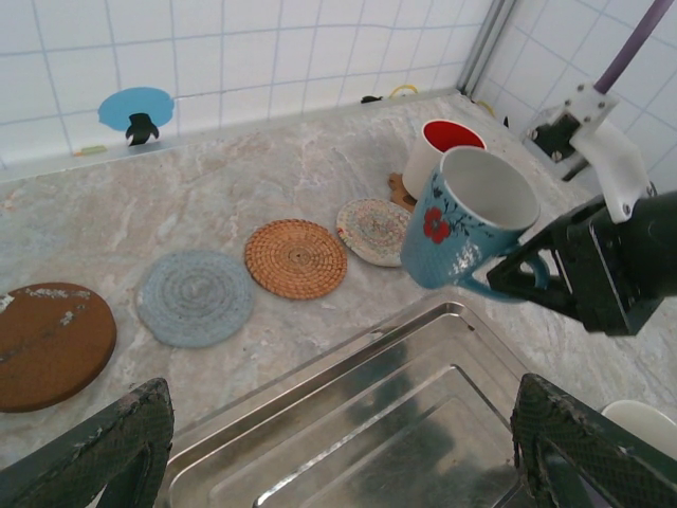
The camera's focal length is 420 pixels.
(1) If you kept only the pixel columns with index below width / 2, would the cup still be visible?
A) no
B) yes
Solution: A) no
(2) To move the cup away from the middle of the image, do I slide it left or right?
A) left
B) right
Solution: B) right
